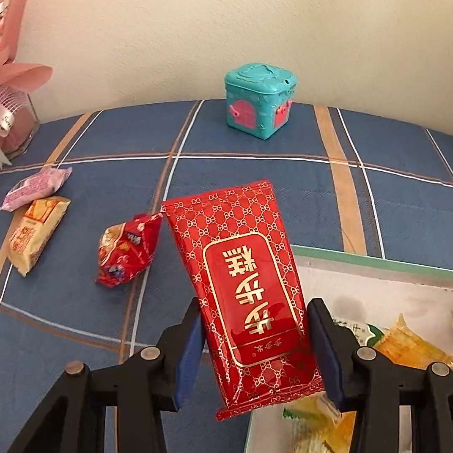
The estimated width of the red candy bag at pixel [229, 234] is 1.8 in.
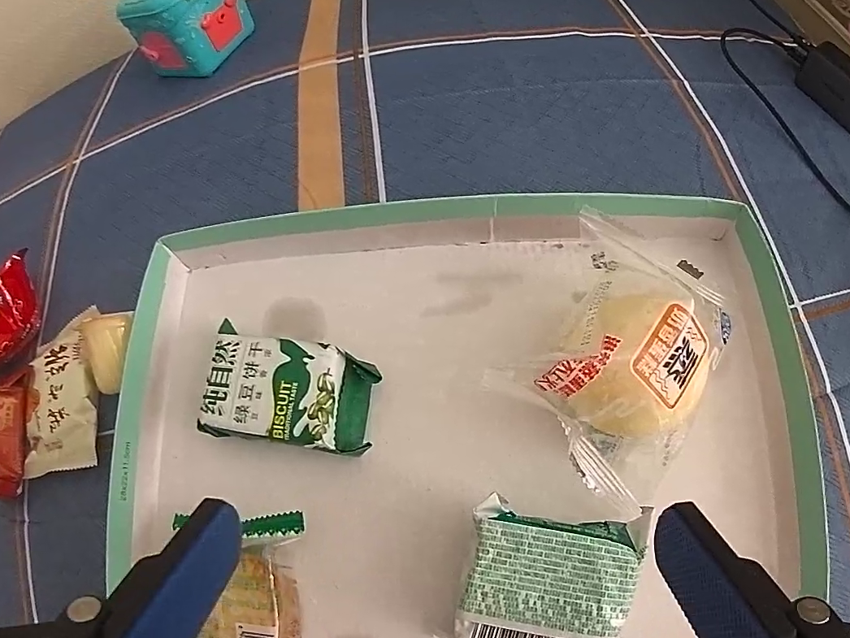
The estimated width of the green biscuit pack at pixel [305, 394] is 1.5 in.
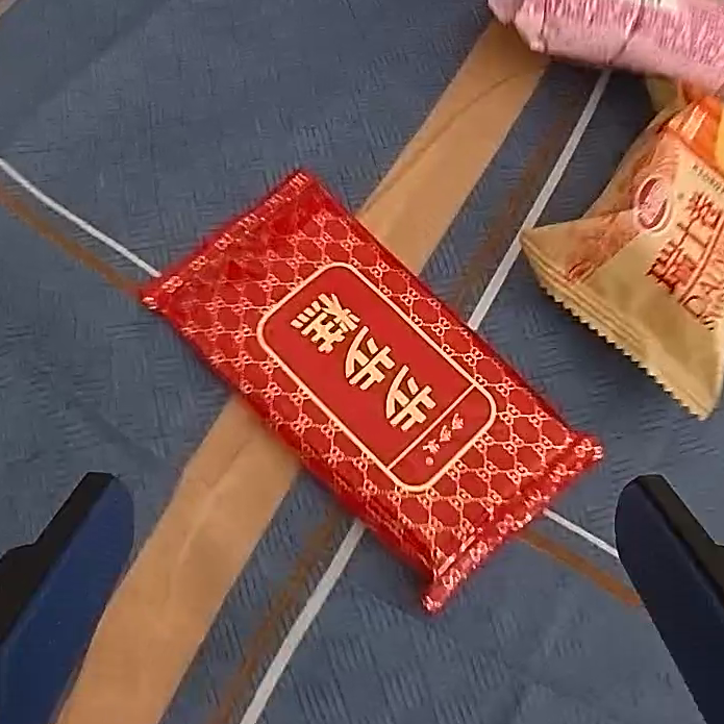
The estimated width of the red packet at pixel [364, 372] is 2.1 in.
